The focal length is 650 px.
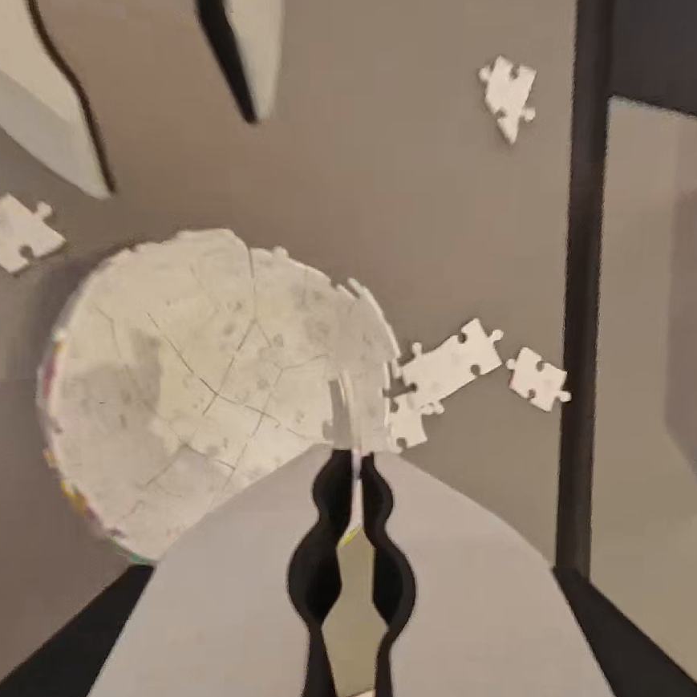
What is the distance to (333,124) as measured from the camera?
359 millimetres

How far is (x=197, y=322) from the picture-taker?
0.23 meters

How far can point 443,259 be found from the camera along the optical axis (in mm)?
364

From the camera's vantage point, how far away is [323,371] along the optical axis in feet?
0.82

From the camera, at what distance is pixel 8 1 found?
13.7cm

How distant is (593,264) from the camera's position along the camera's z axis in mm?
392

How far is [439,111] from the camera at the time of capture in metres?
0.38

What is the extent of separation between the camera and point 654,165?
0.41 metres

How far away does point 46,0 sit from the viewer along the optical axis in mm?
328
